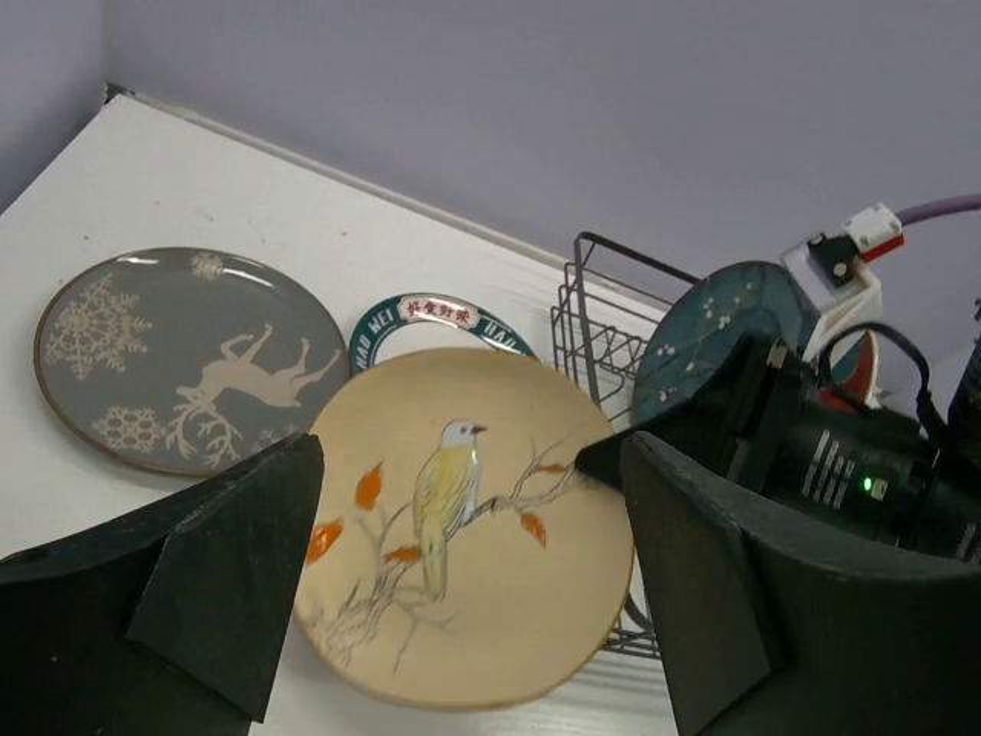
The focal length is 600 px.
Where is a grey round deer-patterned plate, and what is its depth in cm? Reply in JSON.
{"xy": [181, 359], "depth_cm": 44.8}
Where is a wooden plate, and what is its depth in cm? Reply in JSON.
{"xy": [465, 581], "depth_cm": 31.7}
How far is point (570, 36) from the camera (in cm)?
59.1
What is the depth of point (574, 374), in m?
0.642
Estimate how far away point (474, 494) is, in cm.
33.8
